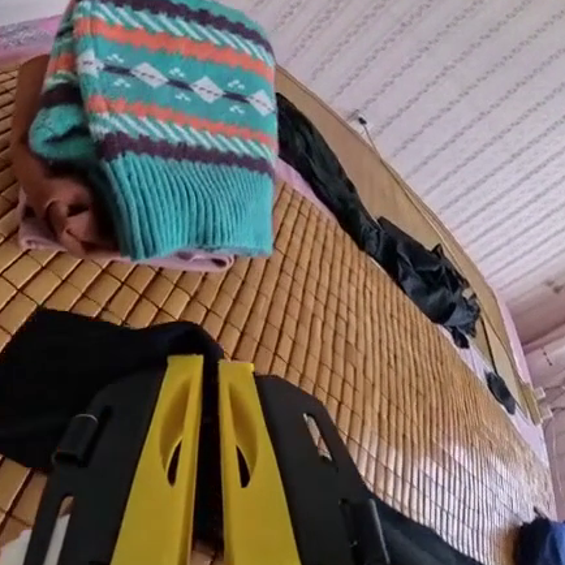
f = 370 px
**Is the spot at pixel (358, 362) at less than 3.6 feet from the camera?**
yes

**Give the depth of the spot at pixel (311, 38) relative to the camera. (Unit: feet) No need to be exact.**
~4 feet

**Please tell me whether the spot at pixel (401, 233) or the spot at pixel (410, 382) is farther from the camera.**
the spot at pixel (401, 233)

**When you look at this picture and think about how far things are from the camera, which would you say is nearer, the spot at pixel (425, 65) or the spot at pixel (425, 147)?**
the spot at pixel (425, 65)

**How far off is the spot at pixel (376, 68) from whoever took this picture? (Unit: feet) No need to be exact.**
~4 feet

**What's the as-the-crow-flies distance from the spot at pixel (311, 38) to the spot at pixel (358, 362)? (Unit: feet) No need to be exact.**
~4 feet

